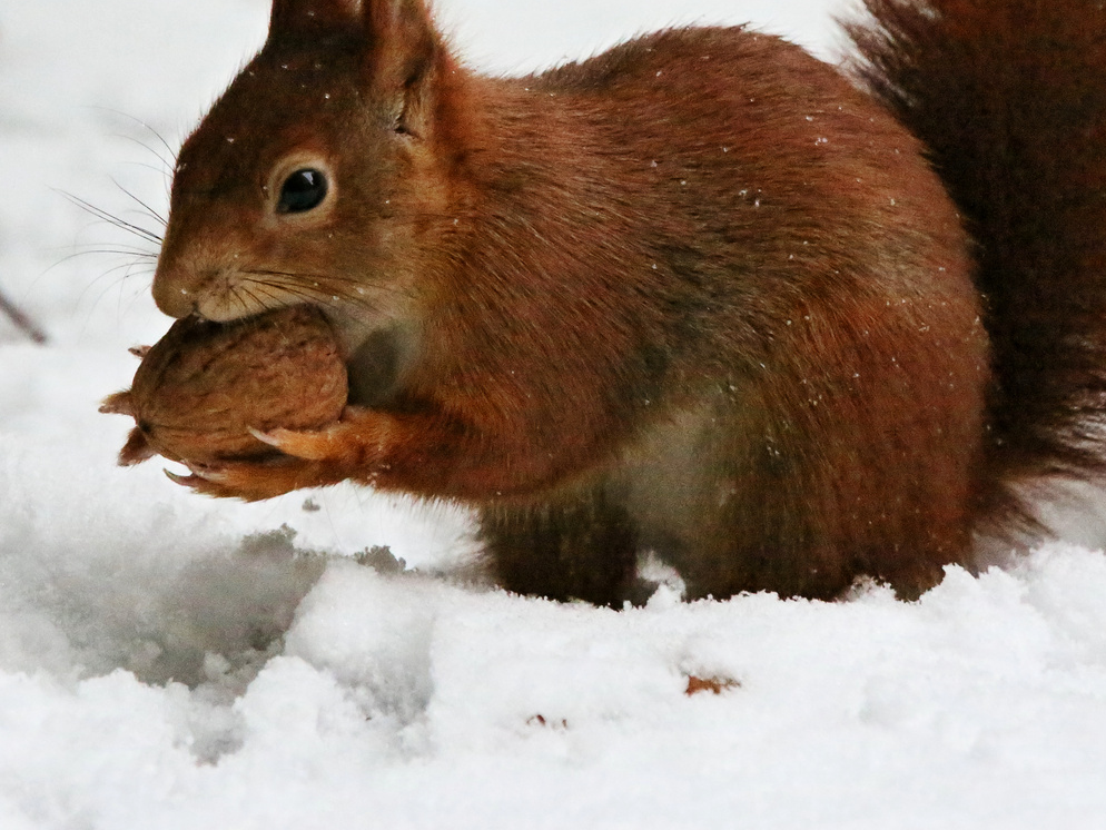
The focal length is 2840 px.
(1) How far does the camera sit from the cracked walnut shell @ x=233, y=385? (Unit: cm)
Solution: The cracked walnut shell @ x=233, y=385 appears at a camera distance of 43.9 cm.
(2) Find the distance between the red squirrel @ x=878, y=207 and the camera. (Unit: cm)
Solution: The red squirrel @ x=878, y=207 has a depth from the camera of 47.2 cm.
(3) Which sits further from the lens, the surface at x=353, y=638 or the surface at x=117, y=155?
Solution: Of the pair the surface at x=117, y=155 and the surface at x=353, y=638, the one farther out is the surface at x=117, y=155.
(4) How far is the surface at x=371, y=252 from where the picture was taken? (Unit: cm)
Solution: Seen from the camera, the surface at x=371, y=252 lies at a depth of 44.9 cm.
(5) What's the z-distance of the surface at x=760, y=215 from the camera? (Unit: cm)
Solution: From the viewpoint of this photo, the surface at x=760, y=215 is 47.3 cm away.
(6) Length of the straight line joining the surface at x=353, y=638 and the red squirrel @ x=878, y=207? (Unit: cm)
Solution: Between the surface at x=353, y=638 and the red squirrel @ x=878, y=207, the distance is 11.4 cm.
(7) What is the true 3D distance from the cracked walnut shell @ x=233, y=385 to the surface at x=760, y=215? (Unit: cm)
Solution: The segment joining the cracked walnut shell @ x=233, y=385 and the surface at x=760, y=215 has a length of 9.3 cm.
